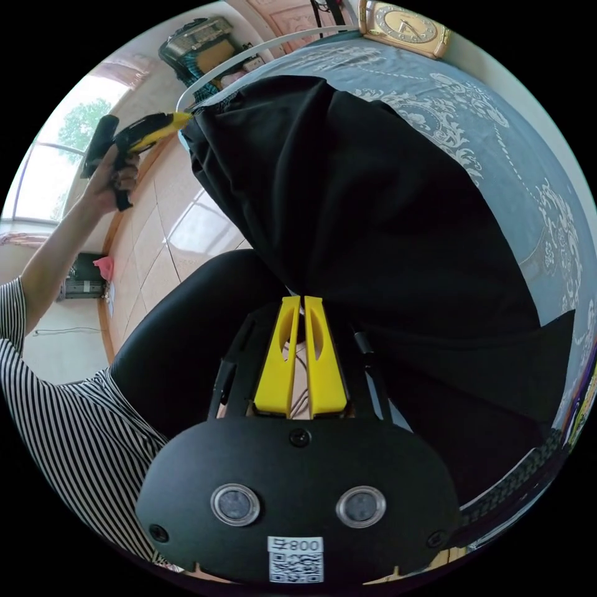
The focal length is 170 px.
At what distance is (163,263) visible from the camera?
161.4 cm

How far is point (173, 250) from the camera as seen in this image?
1.544m

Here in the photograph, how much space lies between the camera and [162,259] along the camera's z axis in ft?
5.317

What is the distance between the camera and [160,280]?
1.630 meters
